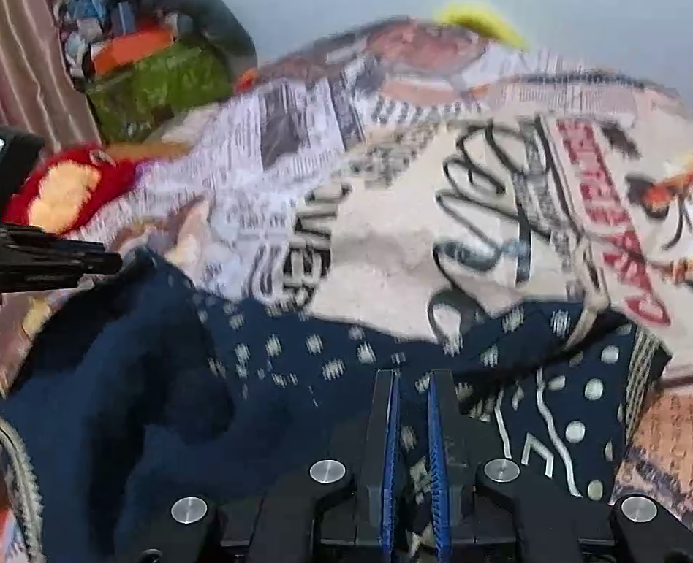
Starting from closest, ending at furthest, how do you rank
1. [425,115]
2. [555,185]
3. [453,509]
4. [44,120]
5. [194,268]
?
[453,509] → [555,185] → [194,268] → [425,115] → [44,120]

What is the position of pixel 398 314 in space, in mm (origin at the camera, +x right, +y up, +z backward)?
(35, -23, -305)

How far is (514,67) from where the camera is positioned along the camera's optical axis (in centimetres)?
55.2

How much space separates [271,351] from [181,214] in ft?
0.938

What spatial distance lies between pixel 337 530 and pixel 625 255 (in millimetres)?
302

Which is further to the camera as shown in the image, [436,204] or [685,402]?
[436,204]

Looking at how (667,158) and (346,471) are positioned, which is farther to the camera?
(667,158)

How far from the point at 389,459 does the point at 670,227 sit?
33.3 centimetres

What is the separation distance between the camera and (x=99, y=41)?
57.14 inches

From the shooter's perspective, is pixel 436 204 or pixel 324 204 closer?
pixel 436 204

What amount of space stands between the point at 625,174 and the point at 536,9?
3.575 feet

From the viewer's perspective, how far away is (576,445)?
0.509 ft

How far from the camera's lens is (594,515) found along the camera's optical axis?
0.064m

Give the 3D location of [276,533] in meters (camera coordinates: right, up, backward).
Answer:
(-0.013, -0.041, -0.064)

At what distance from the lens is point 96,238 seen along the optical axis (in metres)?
0.517

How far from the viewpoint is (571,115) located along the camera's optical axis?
41.3 centimetres

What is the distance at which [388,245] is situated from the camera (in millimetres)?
322

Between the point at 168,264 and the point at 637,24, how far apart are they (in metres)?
1.367

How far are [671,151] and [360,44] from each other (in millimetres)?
522

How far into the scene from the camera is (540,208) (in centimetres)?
31.6

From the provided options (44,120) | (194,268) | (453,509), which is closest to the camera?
(453,509)

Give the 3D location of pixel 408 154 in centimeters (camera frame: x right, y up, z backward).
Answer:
(5.5, 11.7, -39.9)

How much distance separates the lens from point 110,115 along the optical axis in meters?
1.547
